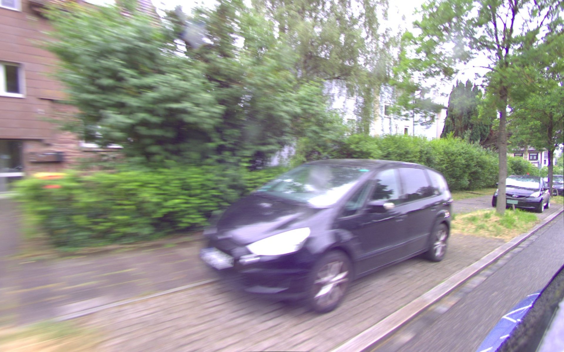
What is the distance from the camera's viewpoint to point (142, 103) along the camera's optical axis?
526 centimetres

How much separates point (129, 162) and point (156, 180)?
2.46 ft

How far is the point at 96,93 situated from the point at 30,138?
6603 mm

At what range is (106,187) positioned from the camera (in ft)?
16.5

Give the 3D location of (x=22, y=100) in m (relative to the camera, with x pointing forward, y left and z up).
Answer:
(9.86, 8.63, 2.34)

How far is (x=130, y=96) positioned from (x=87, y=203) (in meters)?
2.10

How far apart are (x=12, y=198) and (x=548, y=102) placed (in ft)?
71.2

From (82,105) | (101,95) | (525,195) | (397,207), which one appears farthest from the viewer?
(525,195)

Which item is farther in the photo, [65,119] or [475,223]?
[475,223]

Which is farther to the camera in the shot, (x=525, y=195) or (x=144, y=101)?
(x=525, y=195)

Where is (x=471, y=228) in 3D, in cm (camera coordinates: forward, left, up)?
(763, -505, -139)

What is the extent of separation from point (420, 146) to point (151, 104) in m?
13.7

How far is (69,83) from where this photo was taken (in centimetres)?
561

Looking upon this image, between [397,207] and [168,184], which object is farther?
[168,184]

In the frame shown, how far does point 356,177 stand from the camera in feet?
11.9

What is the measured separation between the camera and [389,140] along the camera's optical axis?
540 inches

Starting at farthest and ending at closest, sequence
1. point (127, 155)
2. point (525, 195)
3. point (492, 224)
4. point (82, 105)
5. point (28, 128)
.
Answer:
point (525, 195) > point (28, 128) > point (492, 224) > point (127, 155) > point (82, 105)

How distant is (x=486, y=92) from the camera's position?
9021 mm

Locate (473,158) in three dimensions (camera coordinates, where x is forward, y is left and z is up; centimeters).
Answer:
(1868, -1251, 90)

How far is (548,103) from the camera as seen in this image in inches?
614

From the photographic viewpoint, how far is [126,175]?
5.14 metres

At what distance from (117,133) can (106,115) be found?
0.74m

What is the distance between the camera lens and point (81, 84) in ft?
17.9
